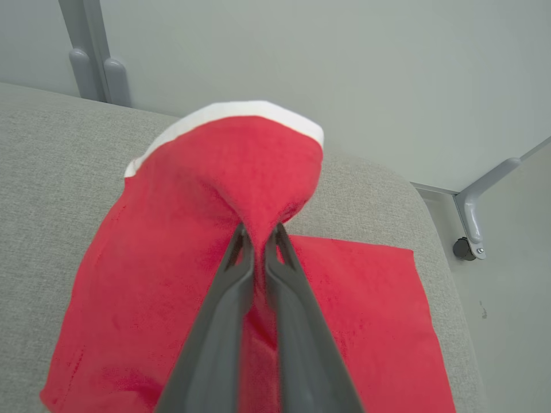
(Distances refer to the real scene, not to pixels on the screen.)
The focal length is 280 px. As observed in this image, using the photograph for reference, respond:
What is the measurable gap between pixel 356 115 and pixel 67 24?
1.895 feet

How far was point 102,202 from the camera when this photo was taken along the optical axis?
232 millimetres

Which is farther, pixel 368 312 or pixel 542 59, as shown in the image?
pixel 542 59

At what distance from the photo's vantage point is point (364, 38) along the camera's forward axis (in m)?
0.49

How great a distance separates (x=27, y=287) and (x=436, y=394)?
1.027ft

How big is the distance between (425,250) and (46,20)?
695 millimetres

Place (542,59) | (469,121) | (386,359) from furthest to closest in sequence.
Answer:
(469,121)
(542,59)
(386,359)

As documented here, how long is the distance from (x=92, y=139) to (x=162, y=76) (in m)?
0.33

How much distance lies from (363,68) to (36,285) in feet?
1.88

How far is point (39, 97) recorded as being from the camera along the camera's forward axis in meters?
0.28

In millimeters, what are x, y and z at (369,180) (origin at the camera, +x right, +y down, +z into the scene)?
(120, -33, 379)

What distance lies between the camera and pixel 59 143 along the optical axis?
253 millimetres

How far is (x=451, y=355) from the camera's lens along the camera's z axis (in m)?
0.26

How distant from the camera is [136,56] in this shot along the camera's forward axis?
50.2cm

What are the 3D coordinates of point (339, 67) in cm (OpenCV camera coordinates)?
(11.6, -25.5, 53.0)

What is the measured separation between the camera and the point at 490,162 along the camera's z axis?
71.8 cm

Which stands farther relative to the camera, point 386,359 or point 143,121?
point 143,121

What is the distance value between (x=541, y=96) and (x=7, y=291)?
863mm

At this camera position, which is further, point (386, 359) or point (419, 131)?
point (419, 131)

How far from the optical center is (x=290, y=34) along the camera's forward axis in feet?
1.57

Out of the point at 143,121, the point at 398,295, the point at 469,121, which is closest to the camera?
the point at 398,295

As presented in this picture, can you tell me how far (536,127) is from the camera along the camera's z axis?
0.64 metres

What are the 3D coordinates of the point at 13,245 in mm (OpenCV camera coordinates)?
(-197, 29, 190)
